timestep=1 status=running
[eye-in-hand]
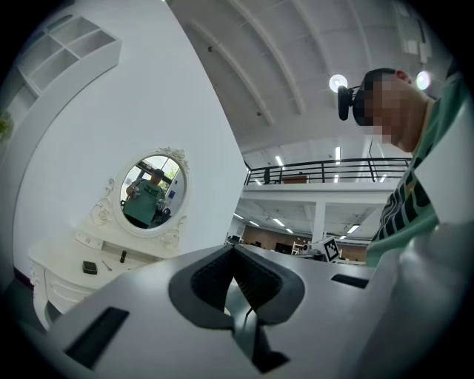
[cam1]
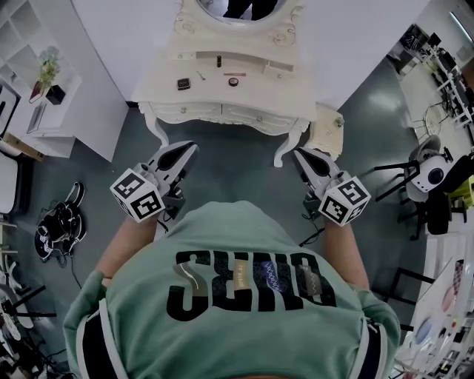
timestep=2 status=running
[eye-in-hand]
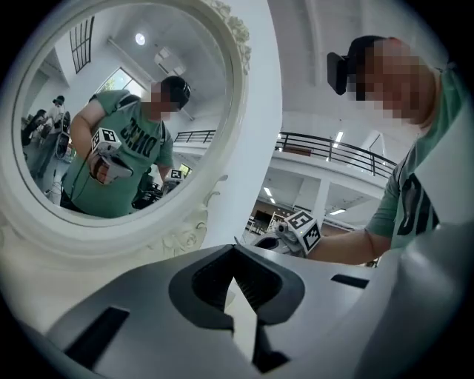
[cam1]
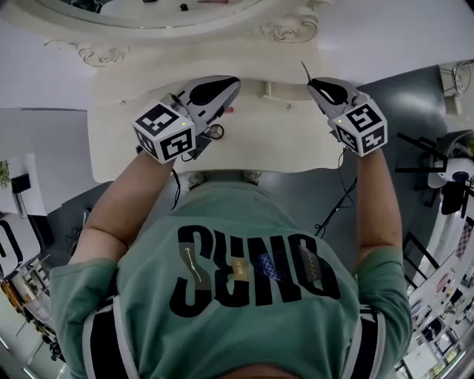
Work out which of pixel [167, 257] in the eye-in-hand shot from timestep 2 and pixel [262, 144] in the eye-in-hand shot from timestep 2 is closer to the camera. pixel [167, 257] in the eye-in-hand shot from timestep 2
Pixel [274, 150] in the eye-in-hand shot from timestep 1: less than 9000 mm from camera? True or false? true
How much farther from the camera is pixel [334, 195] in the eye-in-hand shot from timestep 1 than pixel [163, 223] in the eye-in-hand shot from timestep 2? 1950 mm
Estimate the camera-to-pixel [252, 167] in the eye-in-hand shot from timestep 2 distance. 579 mm
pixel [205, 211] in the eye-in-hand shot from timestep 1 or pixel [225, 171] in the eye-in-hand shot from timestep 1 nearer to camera pixel [205, 211] in the eye-in-hand shot from timestep 1
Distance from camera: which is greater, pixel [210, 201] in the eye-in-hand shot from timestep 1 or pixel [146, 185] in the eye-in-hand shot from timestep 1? pixel [210, 201] in the eye-in-hand shot from timestep 1
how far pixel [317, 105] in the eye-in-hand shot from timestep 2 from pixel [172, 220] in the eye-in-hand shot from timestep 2 5398 mm
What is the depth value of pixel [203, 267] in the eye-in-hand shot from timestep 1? 68 mm
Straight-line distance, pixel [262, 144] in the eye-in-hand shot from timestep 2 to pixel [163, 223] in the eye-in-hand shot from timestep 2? 629 mm
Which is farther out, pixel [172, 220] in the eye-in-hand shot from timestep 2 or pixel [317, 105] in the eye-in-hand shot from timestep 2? pixel [317, 105] in the eye-in-hand shot from timestep 2
